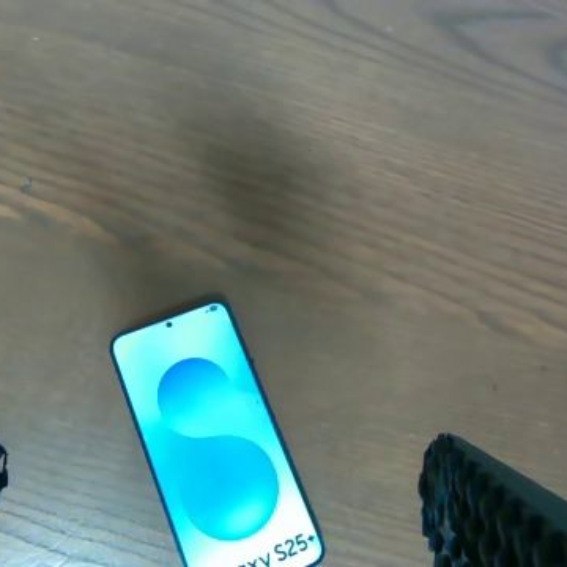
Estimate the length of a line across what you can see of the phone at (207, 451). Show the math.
Physical size ≈ 7.3 cm
Endpoints: (153, 474), (274, 425)
Size in the image = √((274 - 153)² + (474 - 425)²) = 131 px
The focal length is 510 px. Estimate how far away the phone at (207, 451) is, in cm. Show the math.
Depth = focal length · physical size / size in the image = 510 · 7.3 / 131 = 28.4 cm
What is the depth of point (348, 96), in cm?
37.6
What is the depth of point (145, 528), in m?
0.279
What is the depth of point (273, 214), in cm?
34.1
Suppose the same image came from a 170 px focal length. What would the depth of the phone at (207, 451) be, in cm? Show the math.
Depth = focal length · physical size / size in the image = 170 · 7.3 / 131 = 9.5 cm
